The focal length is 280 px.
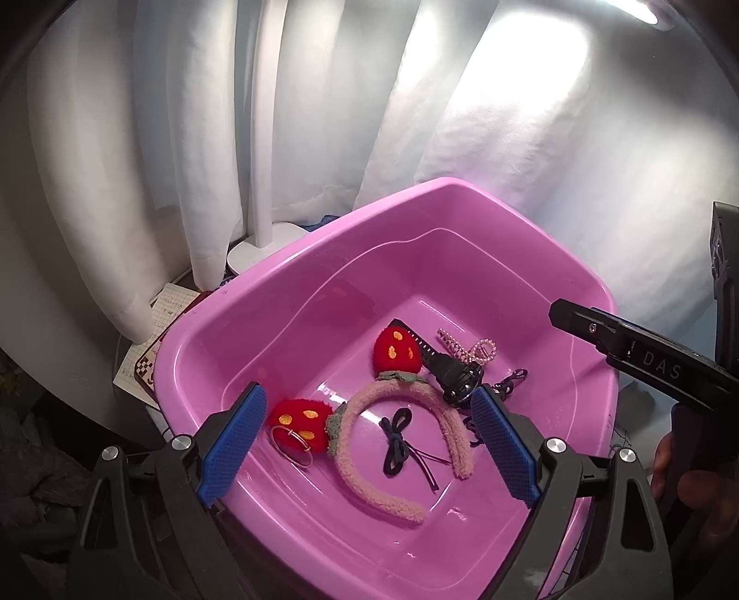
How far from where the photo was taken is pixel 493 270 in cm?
33.1

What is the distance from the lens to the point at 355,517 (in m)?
0.231

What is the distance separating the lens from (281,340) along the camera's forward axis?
210mm

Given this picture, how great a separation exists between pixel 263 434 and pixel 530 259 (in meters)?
0.355

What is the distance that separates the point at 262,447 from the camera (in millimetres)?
246

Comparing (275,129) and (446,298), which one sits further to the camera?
(446,298)

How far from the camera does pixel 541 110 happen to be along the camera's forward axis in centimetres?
18.9

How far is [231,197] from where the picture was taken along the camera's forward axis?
300 mm

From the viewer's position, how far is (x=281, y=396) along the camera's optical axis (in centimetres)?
26.1

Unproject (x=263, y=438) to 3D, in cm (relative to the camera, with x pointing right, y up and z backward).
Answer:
(-11.0, -13.4, -25.7)

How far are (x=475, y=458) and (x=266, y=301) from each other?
0.282 metres

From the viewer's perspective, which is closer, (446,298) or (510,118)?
(510,118)

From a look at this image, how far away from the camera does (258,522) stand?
8.2cm

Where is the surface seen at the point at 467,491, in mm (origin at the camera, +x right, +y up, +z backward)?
(107, -200, -251)

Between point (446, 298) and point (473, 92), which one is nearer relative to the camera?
point (473, 92)

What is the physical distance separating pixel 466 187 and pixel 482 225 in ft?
0.166

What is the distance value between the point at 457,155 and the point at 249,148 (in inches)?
9.75
